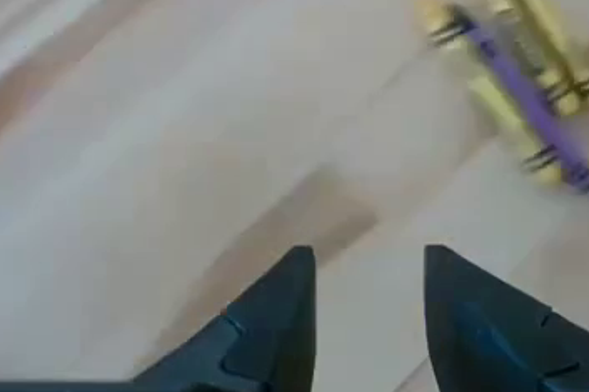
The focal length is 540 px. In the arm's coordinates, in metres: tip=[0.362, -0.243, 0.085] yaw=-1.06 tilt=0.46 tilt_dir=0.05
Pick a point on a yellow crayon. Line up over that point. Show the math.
Yellow crayon: at (538, 152)
Going straight down, the gripper lands at: (298, 245)
Offset right in the image ≈ 0.097 m
Offset up in the image ≈ 0.036 m
Image right, in the arm's axes = (cos(yaw), sin(yaw)) = (cos(-1.06), sin(-1.06)) = (0.489, -0.872)
Image up, in the arm's axes = (-sin(yaw), cos(yaw)) = (0.872, 0.489)
Move = offset right * image right + offset up * image up = 0.097 * (0.489, -0.872) + 0.036 * (0.872, 0.489) = (0.079, -0.067) m
New position = tip + move = (0.362, -0.243) + (0.079, -0.067) = (0.441, -0.310) m
Length of the move = sqrt(0.079^2 + (-0.067)^2) = 0.104 m
Lined up already (within 0.02 m)? 0.104 >= 0.02, so no
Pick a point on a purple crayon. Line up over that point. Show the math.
Purple crayon: at (514, 82)
Going straight down, the gripper lands at: (298, 245)
Offset right in the image ≈ 0.086 m
Offset up in the image ≈ 0.064 m
Image right, in the arm's axes = (cos(yaw), sin(yaw)) = (cos(-1.06), sin(-1.06)) = (0.489, -0.872)
Image up, in the arm's axes = (-sin(yaw), cos(yaw)) = (0.872, 0.489)
Move = offset right * image right + offset up * image up = 0.086 * (0.489, -0.872) + 0.064 * (0.872, 0.489) = (0.098, -0.044) m
New position = tip + move = (0.362, -0.243) + (0.098, -0.044) = (0.460, -0.287) m
Length of the move = sqrt(0.098^2 + (-0.044)^2) = 0.107 m
Lined up already (within 0.02 m)? 0.107 >= 0.02, so no
